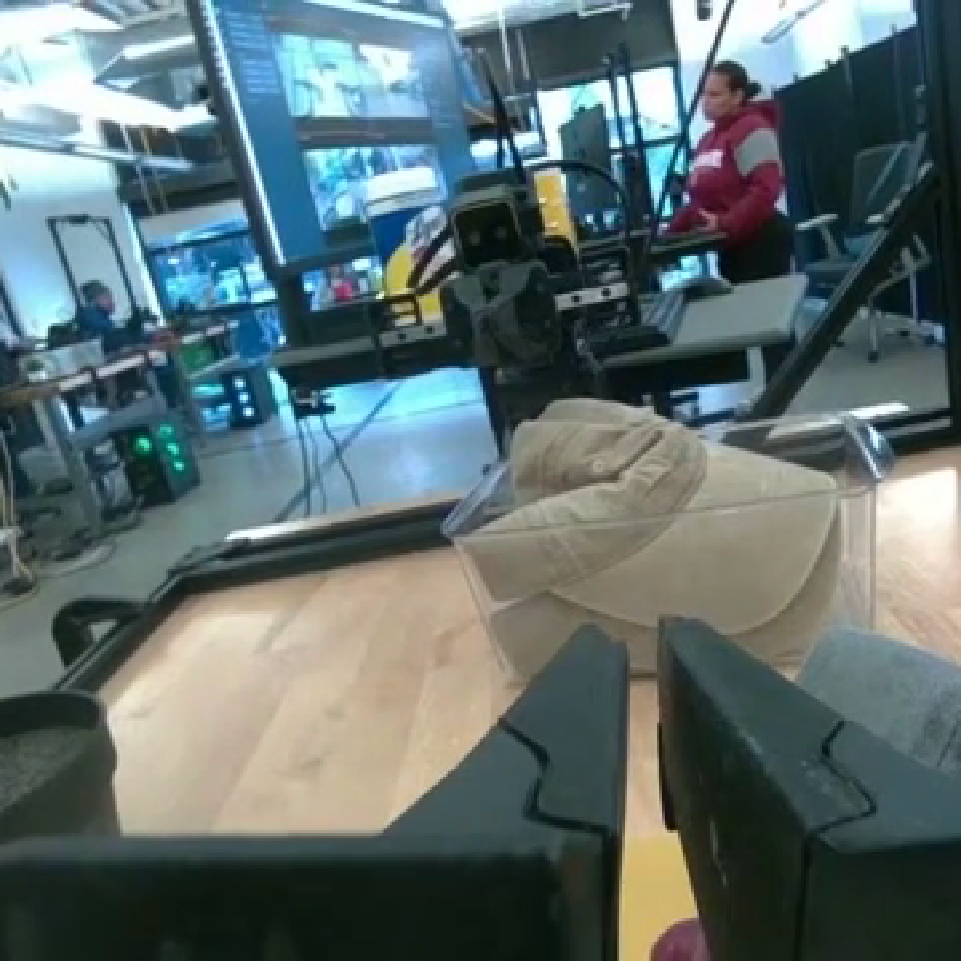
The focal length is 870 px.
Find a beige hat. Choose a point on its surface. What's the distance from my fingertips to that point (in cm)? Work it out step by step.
Where the fingertips would meet: pixel (631, 640), depth ≈ 11.0 cm
Beige hat: pixel (666, 524), depth ≈ 46.6 cm
Ahead = object depth − fingertip depth = 46.6 − 11.0 = 35.6 cm
Right of the fingertips ≈ 5.2 cm
Down from the fingertips ≈ 0.0 cm
Distance = √(ahead² + right² + down²) = √(35.6² + 5.2² + 0.0²) = 36.0 cm
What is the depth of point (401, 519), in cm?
85.8
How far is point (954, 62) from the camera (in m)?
0.685
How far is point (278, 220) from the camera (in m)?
1.270
